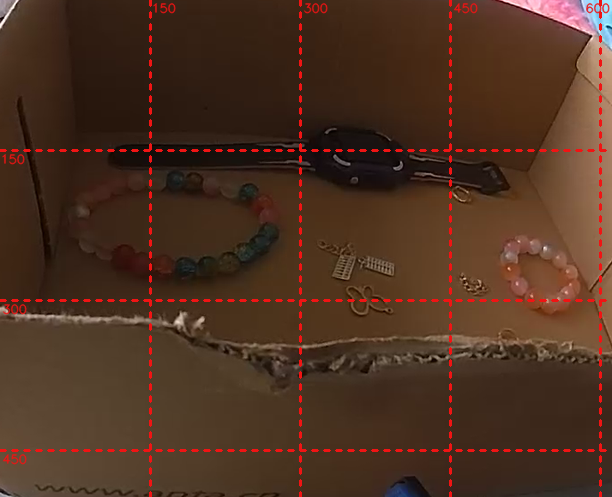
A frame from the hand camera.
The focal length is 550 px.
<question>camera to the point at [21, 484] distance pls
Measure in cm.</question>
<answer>13.6</answer>
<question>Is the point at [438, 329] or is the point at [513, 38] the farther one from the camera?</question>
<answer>point at [513, 38]</answer>
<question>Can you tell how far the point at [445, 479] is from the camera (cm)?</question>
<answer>15.9</answer>
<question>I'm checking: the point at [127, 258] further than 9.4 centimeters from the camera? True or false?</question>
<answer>true</answer>
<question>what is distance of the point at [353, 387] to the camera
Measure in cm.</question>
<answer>10.1</answer>
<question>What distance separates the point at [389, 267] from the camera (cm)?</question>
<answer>26.3</answer>
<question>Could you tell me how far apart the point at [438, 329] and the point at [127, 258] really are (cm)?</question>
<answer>14.2</answer>
